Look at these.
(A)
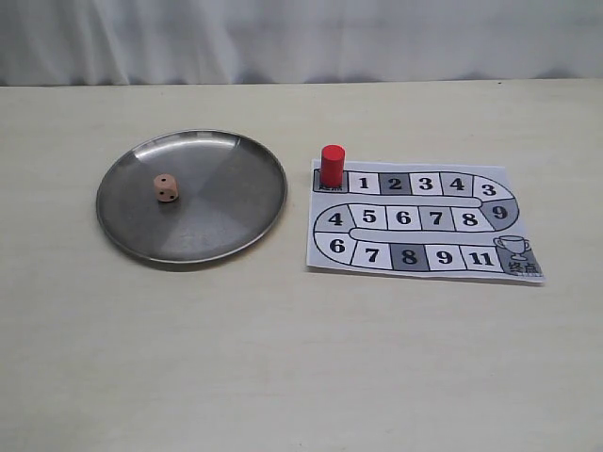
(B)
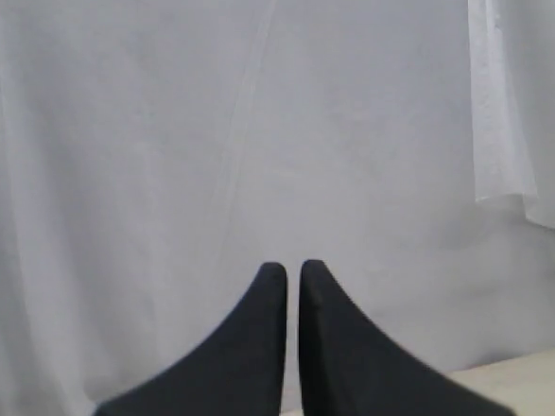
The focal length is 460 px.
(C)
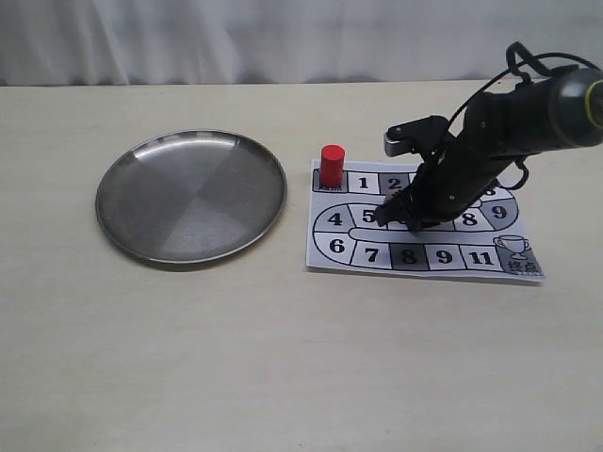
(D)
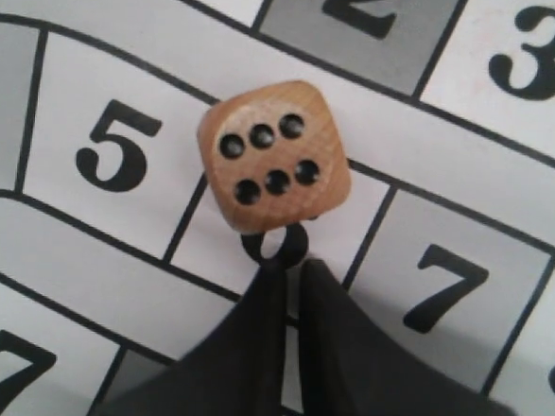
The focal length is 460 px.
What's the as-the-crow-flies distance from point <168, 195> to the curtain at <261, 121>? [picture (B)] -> About 18.1 centimetres, straight-line.
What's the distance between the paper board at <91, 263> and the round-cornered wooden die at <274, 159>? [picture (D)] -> They're about 6.4 centimetres apart.
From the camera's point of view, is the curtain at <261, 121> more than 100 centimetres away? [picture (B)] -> no
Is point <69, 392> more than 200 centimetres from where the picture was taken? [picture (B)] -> no
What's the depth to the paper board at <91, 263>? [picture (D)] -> The paper board at <91, 263> sits about 12.7 centimetres away.
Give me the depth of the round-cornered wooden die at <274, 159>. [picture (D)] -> Around 9.5 centimetres.
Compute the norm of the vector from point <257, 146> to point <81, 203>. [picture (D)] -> ~5.8 centimetres
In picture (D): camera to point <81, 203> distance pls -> Around 12.6 centimetres.
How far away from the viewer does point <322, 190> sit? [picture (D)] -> Roughly 9.6 centimetres from the viewpoint.
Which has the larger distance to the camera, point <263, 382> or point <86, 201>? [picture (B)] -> Point <86, 201> is further away.
